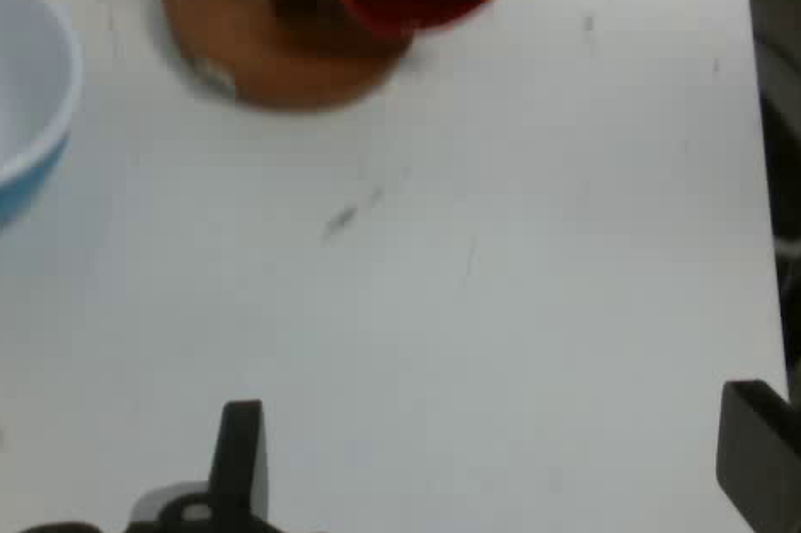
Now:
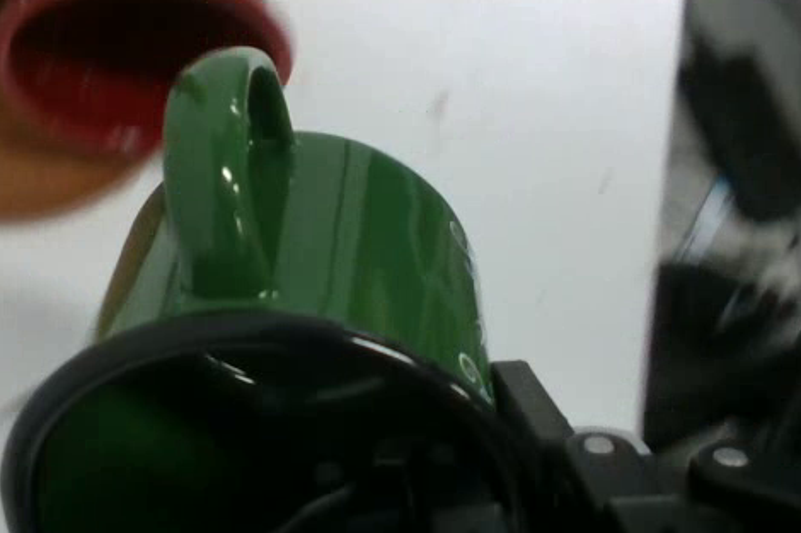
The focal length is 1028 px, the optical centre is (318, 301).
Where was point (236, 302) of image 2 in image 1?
out of view
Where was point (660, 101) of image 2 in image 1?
[742, 6]
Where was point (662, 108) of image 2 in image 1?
[744, 11]
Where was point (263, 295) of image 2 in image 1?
out of view
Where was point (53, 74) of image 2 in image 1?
out of view
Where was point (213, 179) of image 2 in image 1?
out of view
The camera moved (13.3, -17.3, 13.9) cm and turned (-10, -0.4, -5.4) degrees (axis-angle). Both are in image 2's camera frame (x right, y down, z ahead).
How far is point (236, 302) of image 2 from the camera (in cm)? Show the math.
Match in image 1: out of view, so can't triangulate
Depth ≈ 14.6 cm
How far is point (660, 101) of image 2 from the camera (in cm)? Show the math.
Match in image 1: (742, 6)
Lens distortion: small
Without the rotation = (742, 6) rotated by (10, 0.4, 5.4) degrees = (815, -156)
Shift in y = -156 − 101 = -257 px
Pixels from centre = -156 − 301 = -457 px
Depth = (focal length × move down − pixels from centre × move ahead) / shift = (1028 × (-17.3) − (-457) × 13.9) / (-257) = (-17784.4 − (-6352.3)) / (-257) = -11432.1 / (-257) = 44.5 cm
